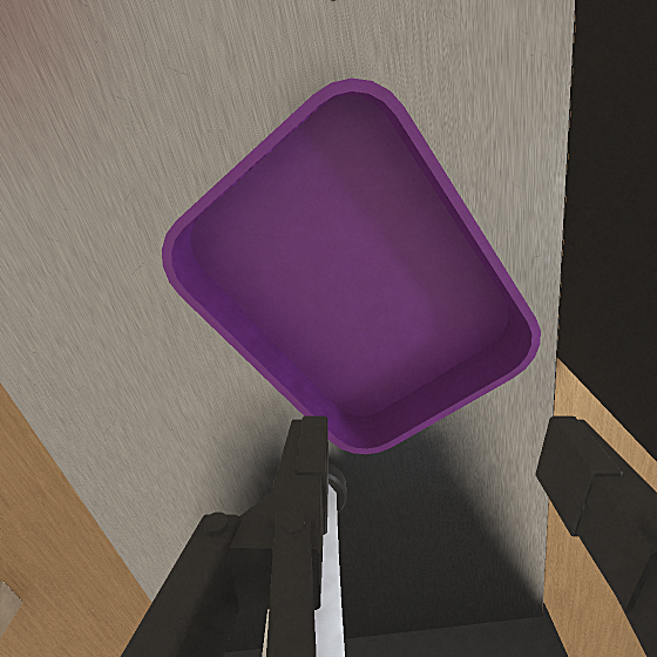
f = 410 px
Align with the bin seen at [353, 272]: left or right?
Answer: Left
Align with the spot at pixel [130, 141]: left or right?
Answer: Left
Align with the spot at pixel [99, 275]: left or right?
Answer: Left
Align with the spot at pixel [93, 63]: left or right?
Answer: Left
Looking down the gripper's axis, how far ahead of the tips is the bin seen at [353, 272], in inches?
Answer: Roughly 10.8 inches
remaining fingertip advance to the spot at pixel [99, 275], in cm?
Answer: Roughly 27.3 centimeters
